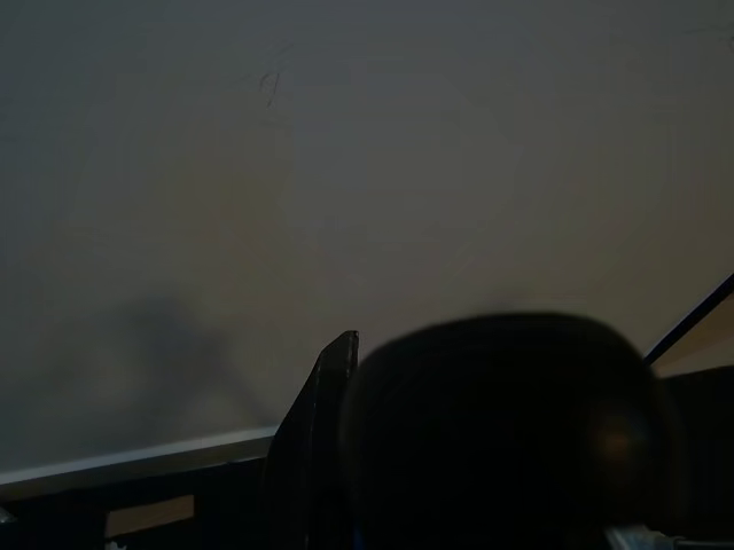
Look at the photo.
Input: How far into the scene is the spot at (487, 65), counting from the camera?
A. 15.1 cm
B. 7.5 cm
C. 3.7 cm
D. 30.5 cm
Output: D
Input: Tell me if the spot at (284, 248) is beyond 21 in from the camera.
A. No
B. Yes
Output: A
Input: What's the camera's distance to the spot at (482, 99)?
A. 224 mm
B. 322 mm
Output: B
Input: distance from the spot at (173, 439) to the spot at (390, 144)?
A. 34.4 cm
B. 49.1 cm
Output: B
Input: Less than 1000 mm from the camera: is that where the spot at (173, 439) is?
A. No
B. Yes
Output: B
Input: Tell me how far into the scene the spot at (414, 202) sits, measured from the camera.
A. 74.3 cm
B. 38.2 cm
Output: B
